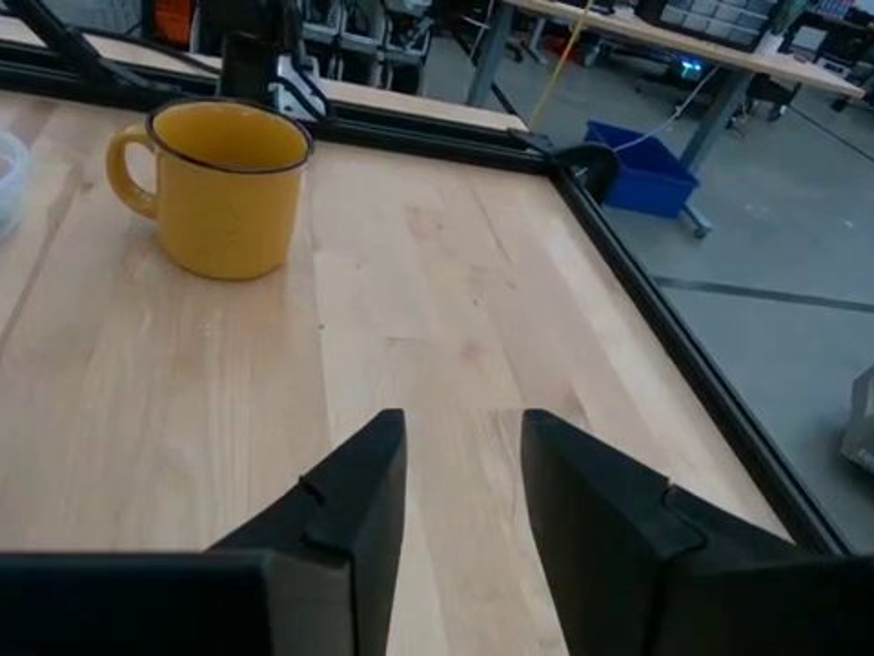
> How far is it from the fingertips to the yellow mug at (x=232, y=148)?
~40.5cm.
